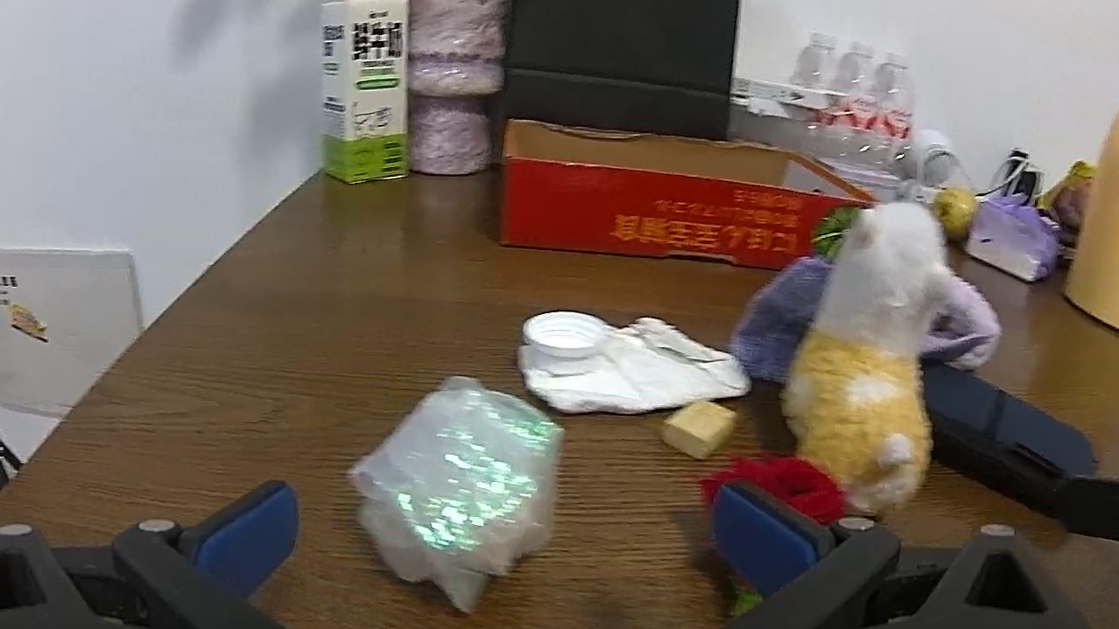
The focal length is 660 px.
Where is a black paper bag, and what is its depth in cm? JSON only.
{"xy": [623, 24], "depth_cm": 65.7}
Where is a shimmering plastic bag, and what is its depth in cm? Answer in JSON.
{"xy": [458, 490], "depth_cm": 17.5}
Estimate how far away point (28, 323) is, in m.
0.93
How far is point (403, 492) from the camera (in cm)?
17.2
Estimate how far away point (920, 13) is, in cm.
71.9
